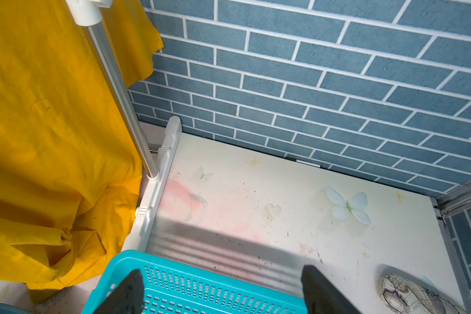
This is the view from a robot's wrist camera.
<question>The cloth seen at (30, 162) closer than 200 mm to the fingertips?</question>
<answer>Nope</answer>
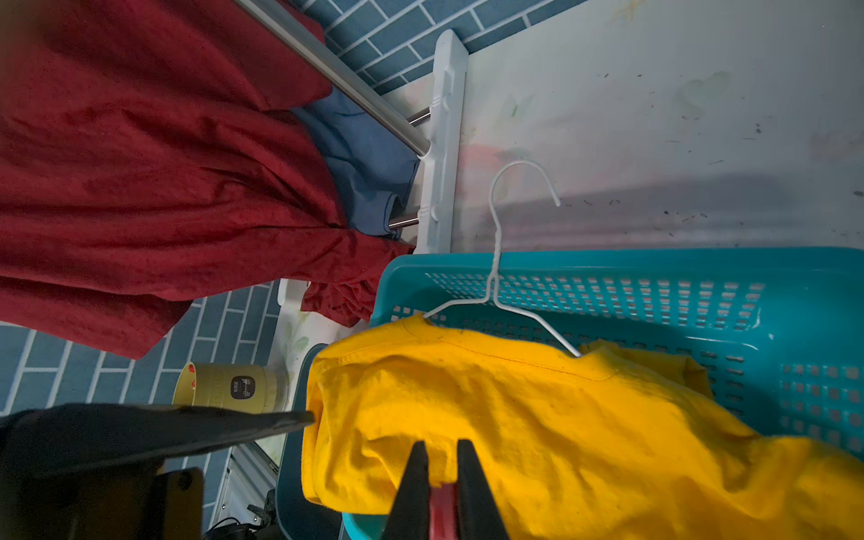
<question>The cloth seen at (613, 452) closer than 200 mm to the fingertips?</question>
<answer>Yep</answer>
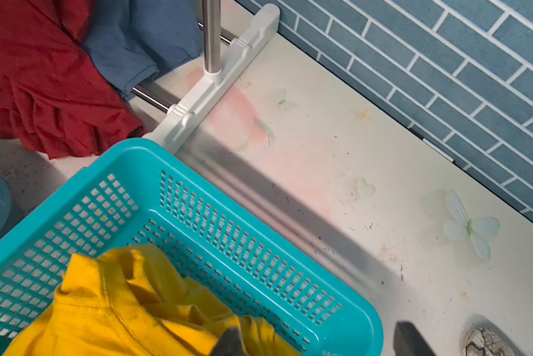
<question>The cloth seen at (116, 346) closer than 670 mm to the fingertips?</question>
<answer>Yep</answer>
